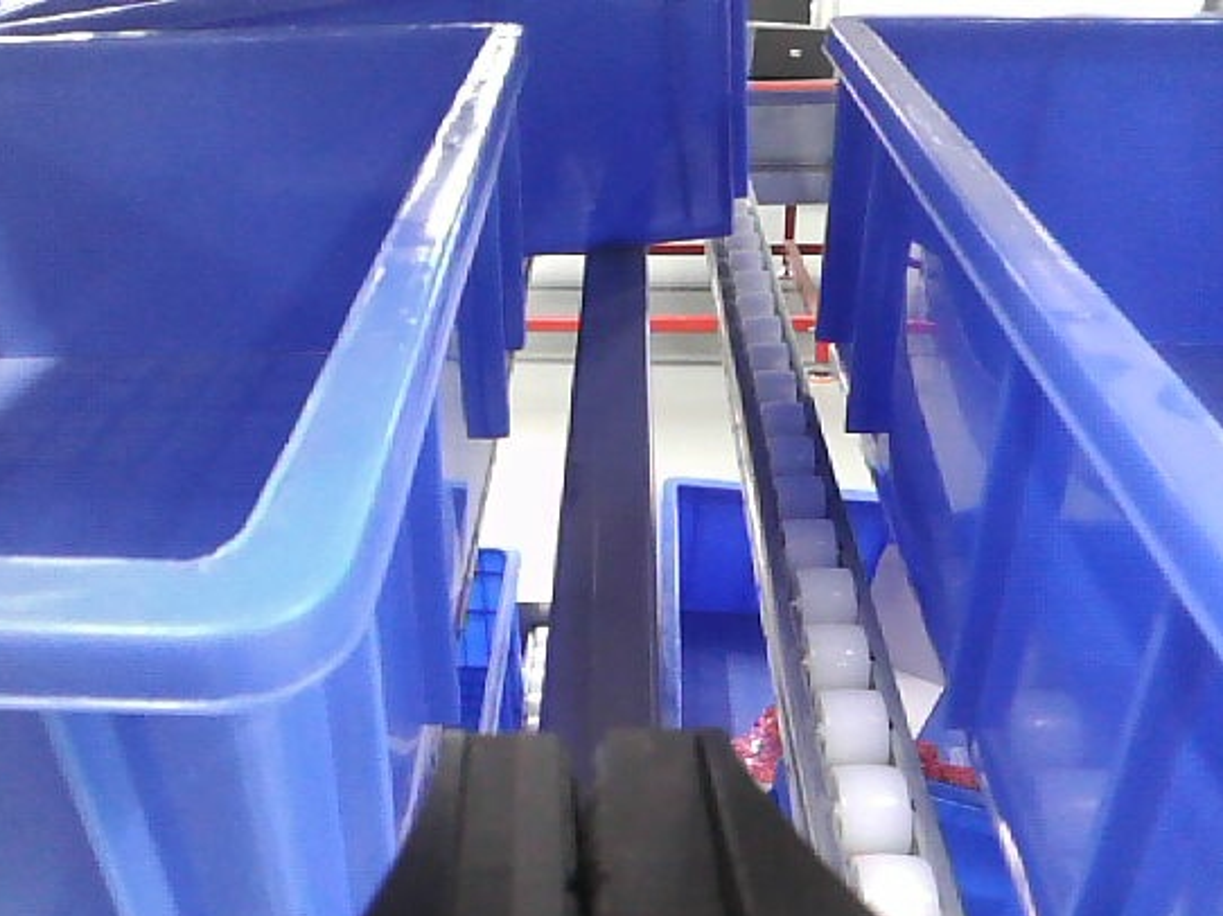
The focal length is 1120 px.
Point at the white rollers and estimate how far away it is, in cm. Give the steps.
Position in the image: (849, 732)
Opposite edges: (820, 727), (887, 727)
Span in the image = 887 - 820 = 67 px
True span ~ 2.3 cm
Depth = focal length * true span / span in the image = 1120 * 2.3 / 67 = 38.4 cm
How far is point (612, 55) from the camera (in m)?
0.62
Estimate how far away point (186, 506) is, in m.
0.49
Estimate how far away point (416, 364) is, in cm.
21.8
